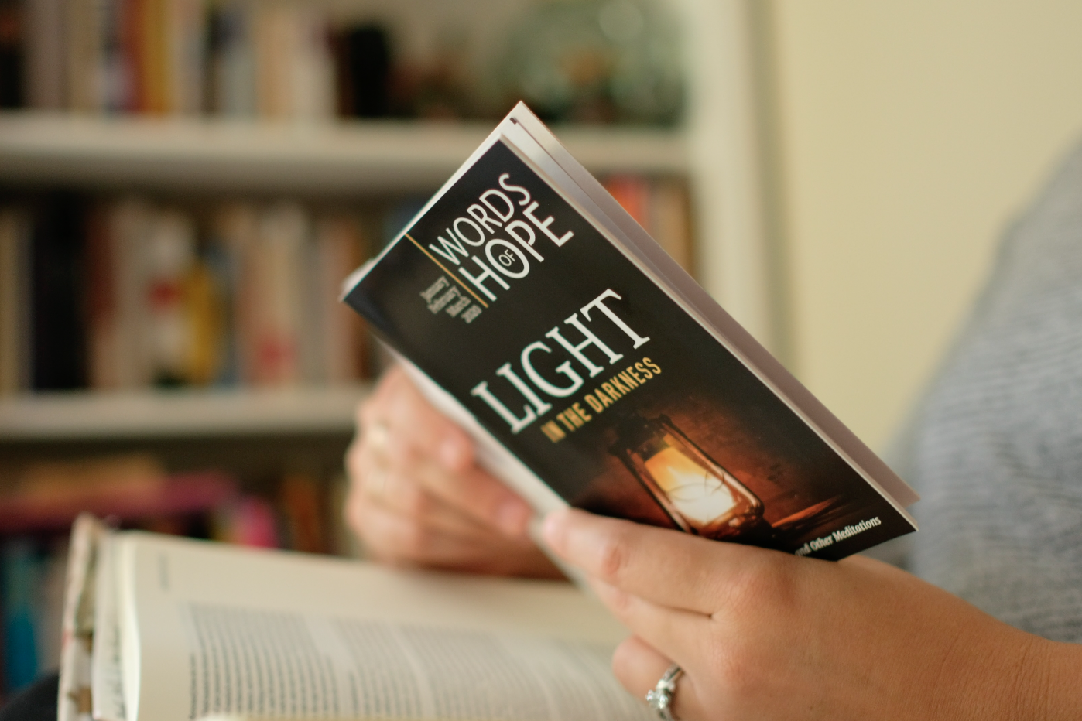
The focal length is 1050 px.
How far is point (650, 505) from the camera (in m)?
0.340
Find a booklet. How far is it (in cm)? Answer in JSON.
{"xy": [612, 363], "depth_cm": 31.0}
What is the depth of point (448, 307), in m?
0.330
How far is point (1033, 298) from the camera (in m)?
0.422
